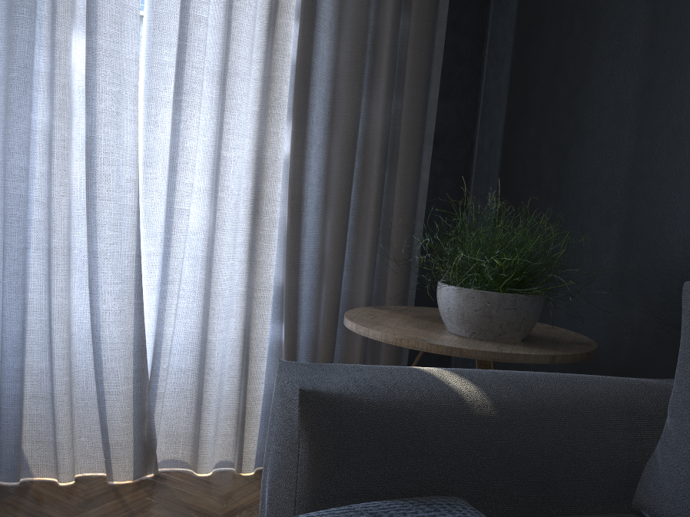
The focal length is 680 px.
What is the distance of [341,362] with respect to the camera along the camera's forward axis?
2.23 meters

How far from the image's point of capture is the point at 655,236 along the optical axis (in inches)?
61.9

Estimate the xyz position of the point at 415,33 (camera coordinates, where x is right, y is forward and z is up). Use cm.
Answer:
(22, 216, 71)

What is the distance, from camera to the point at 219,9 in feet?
6.69

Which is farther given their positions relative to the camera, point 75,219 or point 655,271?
point 75,219

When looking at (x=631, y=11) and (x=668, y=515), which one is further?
(x=631, y=11)

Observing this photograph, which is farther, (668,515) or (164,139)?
(164,139)

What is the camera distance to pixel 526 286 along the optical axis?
58.0 inches

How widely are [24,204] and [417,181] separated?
46.2 inches

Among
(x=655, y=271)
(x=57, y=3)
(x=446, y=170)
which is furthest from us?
(x=446, y=170)

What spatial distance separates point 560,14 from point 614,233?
73cm

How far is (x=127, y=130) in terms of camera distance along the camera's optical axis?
6.48 feet

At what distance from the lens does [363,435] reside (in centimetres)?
101

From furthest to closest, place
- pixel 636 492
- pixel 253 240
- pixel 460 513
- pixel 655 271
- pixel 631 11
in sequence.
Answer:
1. pixel 253 240
2. pixel 631 11
3. pixel 655 271
4. pixel 636 492
5. pixel 460 513

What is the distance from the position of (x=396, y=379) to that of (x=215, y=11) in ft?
4.60

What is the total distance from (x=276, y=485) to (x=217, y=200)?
1165 mm

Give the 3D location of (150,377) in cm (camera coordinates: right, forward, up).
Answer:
(-58, 204, -36)

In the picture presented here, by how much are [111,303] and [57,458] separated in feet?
1.53

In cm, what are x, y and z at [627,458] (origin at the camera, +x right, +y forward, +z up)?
(46, 110, -32)

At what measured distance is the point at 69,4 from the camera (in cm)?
187

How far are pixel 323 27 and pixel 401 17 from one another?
0.93 ft

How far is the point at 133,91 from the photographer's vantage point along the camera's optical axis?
1.98 meters

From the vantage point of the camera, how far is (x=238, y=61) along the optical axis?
2027 mm
